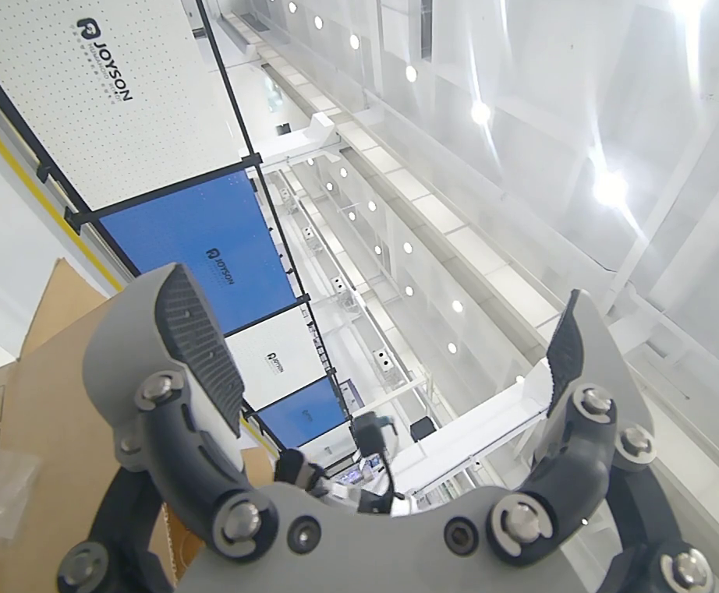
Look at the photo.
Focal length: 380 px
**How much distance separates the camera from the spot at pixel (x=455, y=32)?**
about 683cm

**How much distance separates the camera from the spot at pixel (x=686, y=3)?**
about 360cm

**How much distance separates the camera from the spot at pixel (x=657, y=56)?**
about 420cm

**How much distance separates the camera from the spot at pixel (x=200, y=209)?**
about 256cm

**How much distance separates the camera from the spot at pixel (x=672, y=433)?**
about 557cm

